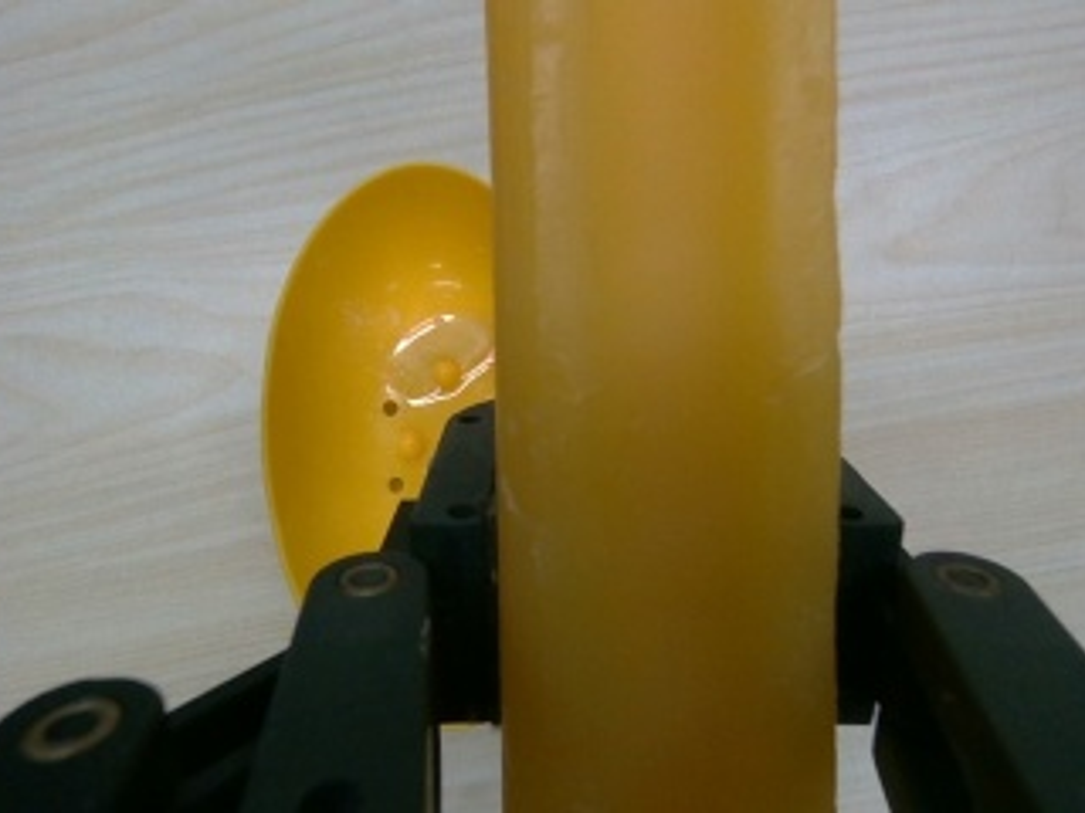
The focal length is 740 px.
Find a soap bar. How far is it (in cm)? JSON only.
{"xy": [659, 96], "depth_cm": 6.0}
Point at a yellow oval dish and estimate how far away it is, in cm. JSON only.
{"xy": [381, 343], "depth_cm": 19.9}
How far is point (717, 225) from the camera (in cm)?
6.2
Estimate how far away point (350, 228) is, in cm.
18.1
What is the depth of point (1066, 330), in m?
0.235
